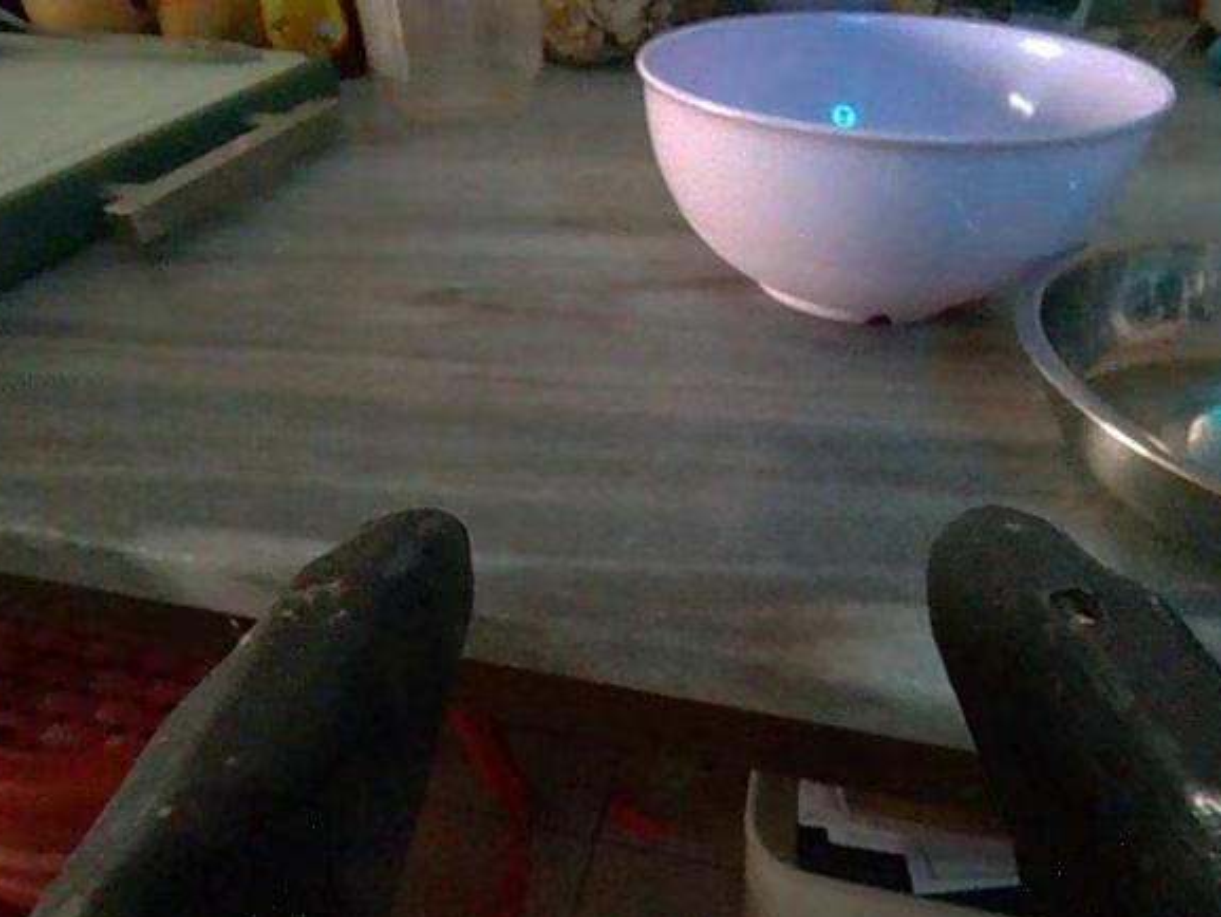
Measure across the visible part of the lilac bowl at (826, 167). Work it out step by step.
Physical size ~ 12.1 cm
Endpoints: (660, 167), (1133, 167)
Size in pixels = 1133 - 660 = 473 px
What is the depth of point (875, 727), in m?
0.166
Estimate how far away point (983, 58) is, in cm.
28.1
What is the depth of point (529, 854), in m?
0.842
